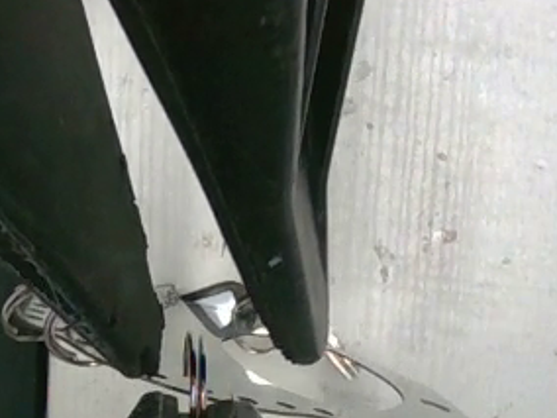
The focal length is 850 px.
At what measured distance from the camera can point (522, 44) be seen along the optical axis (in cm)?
33.5

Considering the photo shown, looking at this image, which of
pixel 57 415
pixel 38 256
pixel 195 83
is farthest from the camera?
pixel 57 415

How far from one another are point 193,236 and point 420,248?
8.7 centimetres

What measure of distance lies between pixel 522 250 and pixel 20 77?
0.256 meters

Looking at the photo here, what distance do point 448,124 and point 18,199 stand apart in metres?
0.248

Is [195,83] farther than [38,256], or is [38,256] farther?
[38,256]

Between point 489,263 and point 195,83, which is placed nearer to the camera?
point 195,83

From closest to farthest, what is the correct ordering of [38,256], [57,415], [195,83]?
[195,83]
[38,256]
[57,415]

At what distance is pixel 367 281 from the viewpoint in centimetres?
32.9

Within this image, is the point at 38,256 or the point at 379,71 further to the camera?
the point at 379,71

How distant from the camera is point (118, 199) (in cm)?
13.2

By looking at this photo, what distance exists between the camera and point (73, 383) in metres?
0.325

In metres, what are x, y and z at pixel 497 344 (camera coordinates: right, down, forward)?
(0.083, 0.052, 0.327)

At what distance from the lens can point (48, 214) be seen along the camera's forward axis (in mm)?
111

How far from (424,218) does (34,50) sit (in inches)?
9.26

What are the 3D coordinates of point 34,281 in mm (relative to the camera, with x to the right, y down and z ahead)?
(-34, 10, 117)

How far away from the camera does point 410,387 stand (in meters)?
0.326

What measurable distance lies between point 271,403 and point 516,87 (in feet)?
0.495

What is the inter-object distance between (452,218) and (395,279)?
31 mm

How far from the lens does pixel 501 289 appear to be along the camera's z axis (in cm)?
32.9

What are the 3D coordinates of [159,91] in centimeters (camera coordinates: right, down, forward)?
(-1.3, -1.2, 9.2)

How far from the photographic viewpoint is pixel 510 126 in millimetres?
333

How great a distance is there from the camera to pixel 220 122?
0.312 feet
